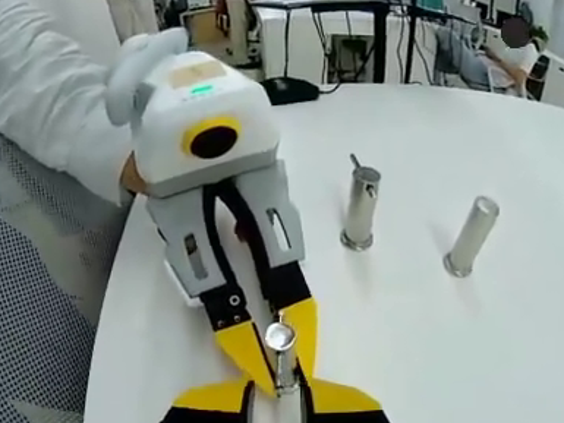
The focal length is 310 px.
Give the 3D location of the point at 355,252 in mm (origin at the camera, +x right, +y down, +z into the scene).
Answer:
(57, 31, 236)

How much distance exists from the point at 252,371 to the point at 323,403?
5.8 cm

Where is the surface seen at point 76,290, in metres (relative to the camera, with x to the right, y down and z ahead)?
(-0.179, 0.065, 0.223)

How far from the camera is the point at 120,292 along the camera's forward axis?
0.712ft

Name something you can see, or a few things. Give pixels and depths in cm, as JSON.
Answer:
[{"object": "plain metal pin", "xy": [472, 233], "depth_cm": 18.8}]

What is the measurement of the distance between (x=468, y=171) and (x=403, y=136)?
0.321 feet

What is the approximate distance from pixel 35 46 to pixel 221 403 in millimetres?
322

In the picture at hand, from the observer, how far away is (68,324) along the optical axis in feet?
0.66

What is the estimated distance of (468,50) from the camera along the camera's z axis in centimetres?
159.2

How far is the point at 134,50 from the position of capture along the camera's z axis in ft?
0.41

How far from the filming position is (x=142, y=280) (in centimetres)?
22.5

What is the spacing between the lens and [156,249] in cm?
25.0

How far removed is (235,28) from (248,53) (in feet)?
1.20

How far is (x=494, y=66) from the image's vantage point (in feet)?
5.42

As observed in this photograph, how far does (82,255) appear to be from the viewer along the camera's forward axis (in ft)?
0.79

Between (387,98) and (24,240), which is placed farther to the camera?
(387,98)

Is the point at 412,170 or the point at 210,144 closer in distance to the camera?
the point at 210,144

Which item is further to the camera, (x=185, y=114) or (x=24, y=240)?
(x=24, y=240)
